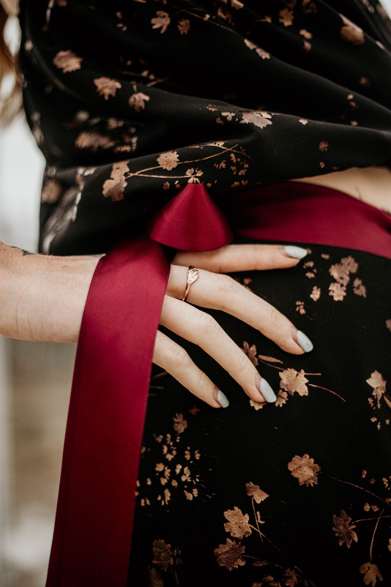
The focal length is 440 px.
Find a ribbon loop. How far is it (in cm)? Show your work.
Pixel: (190, 222)
Edge pixels: (150, 220), (229, 224)
Apparent size = sqrt((229 - 150)^2 + (224 - 220)^2) = 79 px
Actual size ≈ 4.2 cm
Depth = focal length * actual size / apparent size = 440 * 4.2 / 79 = 23.4 cm
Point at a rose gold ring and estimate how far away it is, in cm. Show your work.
Pixel: (190, 280)
Edge pixels: (183, 301), (194, 267)
Apparent size = sqrt((194 - 183)^2 + (301 - 267)^2) = 36 px
Actual size ≈ 2.0 cm
Depth = focal length * actual size / apparent size = 440 * 2.0 / 36 = 24.4 cm
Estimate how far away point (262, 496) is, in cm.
22.6
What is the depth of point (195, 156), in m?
0.24
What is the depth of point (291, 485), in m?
0.23
